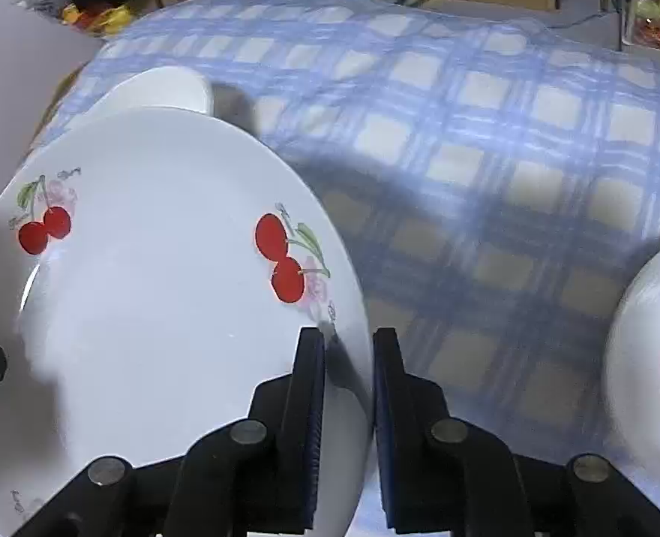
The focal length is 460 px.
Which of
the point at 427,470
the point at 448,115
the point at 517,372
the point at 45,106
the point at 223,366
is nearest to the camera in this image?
the point at 427,470

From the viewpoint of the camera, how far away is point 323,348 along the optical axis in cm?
12.4

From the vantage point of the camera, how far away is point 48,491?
6.03 inches

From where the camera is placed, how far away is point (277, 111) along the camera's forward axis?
1.051ft

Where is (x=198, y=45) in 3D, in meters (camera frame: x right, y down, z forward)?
(-0.127, -0.208, 0.389)

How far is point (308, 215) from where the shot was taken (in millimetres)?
130

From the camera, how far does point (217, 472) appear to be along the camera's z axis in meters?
0.070

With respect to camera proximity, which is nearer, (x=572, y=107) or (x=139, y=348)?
(x=139, y=348)

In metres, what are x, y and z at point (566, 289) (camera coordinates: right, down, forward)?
(0.119, 0.013, 0.213)

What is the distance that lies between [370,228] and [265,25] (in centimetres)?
23.0

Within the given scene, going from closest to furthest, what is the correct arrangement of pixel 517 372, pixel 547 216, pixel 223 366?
pixel 223 366 → pixel 517 372 → pixel 547 216

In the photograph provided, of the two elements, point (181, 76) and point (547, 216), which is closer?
point (547, 216)

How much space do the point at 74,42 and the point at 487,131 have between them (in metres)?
1.242

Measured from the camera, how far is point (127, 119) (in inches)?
6.01

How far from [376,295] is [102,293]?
0.467 ft

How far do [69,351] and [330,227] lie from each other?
0.127 meters

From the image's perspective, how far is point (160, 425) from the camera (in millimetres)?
154

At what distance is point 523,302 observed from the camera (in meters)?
0.220

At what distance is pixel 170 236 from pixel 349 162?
14.8 cm

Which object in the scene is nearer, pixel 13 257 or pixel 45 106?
pixel 13 257

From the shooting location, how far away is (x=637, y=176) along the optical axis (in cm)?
21.4

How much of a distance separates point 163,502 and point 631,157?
0.270 meters

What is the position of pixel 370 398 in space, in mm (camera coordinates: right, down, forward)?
(10, 32, 111)
